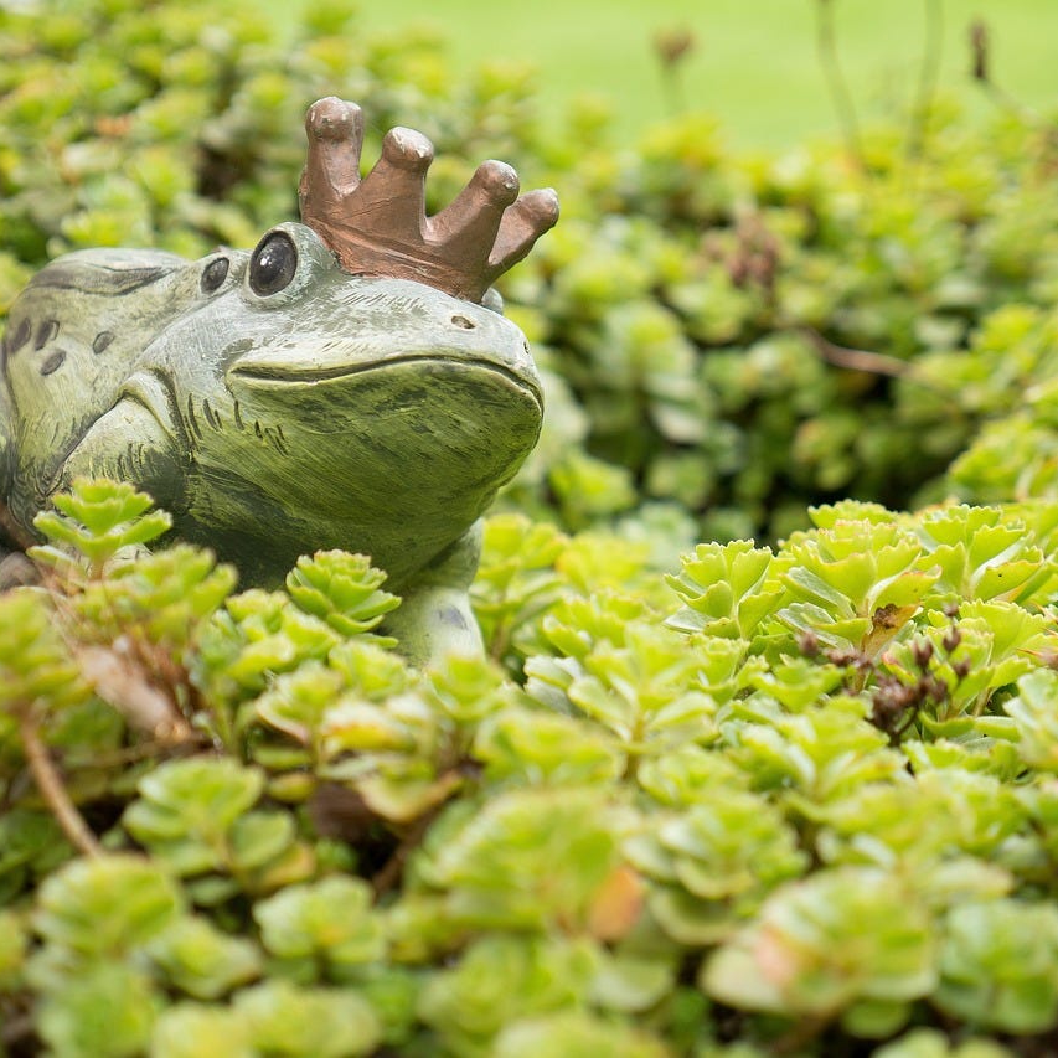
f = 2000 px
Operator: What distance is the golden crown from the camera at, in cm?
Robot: 47 cm
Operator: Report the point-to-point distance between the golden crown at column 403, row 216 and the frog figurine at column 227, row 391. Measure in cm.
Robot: 6 cm
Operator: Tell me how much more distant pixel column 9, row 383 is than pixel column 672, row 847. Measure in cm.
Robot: 16 cm
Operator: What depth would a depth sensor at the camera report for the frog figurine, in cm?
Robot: 46 cm
